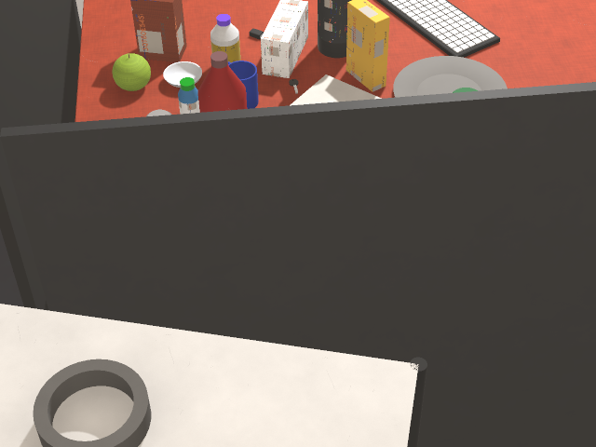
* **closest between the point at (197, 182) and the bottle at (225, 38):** point at (197, 182)
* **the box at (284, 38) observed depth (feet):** 7.4
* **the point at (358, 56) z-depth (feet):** 7.4
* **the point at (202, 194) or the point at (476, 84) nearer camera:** point at (202, 194)
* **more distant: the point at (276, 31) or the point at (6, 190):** point at (276, 31)
